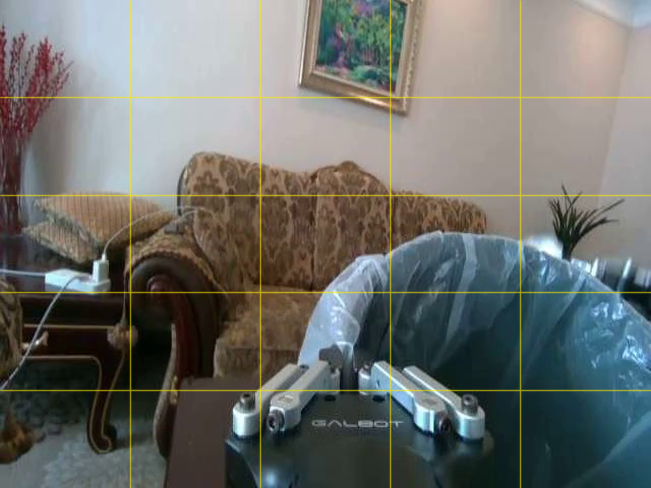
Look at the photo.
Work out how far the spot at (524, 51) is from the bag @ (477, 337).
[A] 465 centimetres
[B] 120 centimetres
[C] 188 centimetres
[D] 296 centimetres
[D]
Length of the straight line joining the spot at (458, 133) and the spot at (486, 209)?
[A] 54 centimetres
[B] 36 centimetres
[A]
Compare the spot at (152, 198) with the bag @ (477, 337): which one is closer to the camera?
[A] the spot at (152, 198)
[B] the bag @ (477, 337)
[B]
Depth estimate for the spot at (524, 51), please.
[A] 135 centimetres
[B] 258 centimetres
[B]
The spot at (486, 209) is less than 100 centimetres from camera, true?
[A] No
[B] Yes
[A]
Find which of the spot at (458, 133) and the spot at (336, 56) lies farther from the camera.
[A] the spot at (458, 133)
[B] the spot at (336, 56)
[A]
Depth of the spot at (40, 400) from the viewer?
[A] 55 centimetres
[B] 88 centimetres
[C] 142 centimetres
[C]
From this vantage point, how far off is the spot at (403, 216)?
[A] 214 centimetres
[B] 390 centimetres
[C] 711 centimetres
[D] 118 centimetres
[A]
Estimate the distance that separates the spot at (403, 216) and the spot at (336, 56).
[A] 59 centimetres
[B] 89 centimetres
[B]
